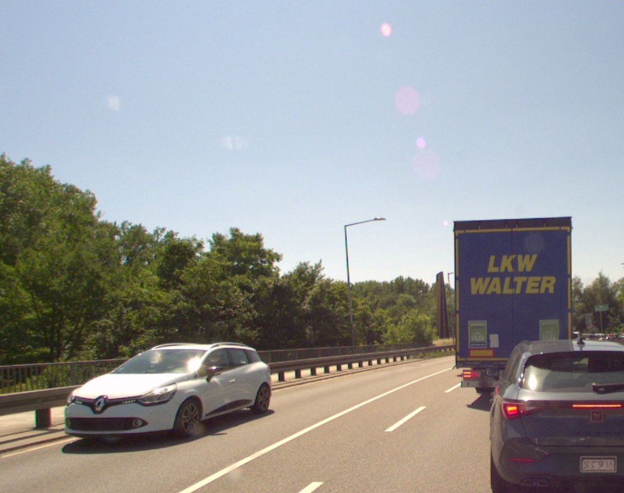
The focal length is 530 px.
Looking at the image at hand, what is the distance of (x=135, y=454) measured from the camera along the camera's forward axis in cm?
798

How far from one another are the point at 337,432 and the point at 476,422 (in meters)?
2.38

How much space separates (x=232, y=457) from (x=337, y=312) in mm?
27426

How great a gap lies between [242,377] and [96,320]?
35571mm

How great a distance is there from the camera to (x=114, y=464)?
737 cm

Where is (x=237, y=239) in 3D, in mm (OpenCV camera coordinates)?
(-4331, -263, 38383)

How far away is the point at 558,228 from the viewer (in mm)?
10691

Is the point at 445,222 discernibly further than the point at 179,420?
Yes

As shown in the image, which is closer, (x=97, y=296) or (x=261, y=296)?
(x=261, y=296)

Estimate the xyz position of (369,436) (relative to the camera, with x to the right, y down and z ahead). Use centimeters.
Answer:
(81, 275, 771)

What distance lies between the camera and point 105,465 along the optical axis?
24.2 ft

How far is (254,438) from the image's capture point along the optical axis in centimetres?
842

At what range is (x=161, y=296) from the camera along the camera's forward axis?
1227 inches

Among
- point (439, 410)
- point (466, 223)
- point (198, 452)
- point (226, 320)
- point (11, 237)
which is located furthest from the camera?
point (11, 237)

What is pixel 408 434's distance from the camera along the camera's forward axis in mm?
7747

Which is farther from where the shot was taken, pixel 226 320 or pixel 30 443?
pixel 226 320

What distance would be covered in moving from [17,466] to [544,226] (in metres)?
9.58

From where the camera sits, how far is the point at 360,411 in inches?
428

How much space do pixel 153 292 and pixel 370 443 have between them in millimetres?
27417

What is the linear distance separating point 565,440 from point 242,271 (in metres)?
32.6

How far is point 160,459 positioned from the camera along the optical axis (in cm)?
753

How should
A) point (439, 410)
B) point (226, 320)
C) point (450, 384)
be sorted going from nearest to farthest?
point (439, 410) < point (450, 384) < point (226, 320)

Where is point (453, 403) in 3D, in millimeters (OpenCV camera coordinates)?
(3033, 3372, 11170)
